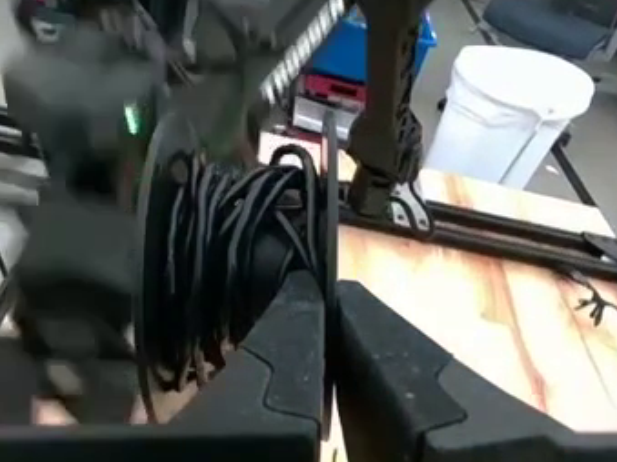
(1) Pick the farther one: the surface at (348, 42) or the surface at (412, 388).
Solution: The surface at (348, 42), it's more distant.
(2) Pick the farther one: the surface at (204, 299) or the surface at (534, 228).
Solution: The surface at (534, 228), it's more distant.
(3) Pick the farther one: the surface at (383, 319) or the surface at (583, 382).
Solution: The surface at (583, 382), it's more distant.
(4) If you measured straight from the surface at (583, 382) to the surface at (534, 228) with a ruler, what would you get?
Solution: approx 25.0 centimetres
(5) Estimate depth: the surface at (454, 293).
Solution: Roughly 72.1 centimetres from the viewpoint.
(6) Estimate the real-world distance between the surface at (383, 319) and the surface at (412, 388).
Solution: Roughly 2.0 centimetres.
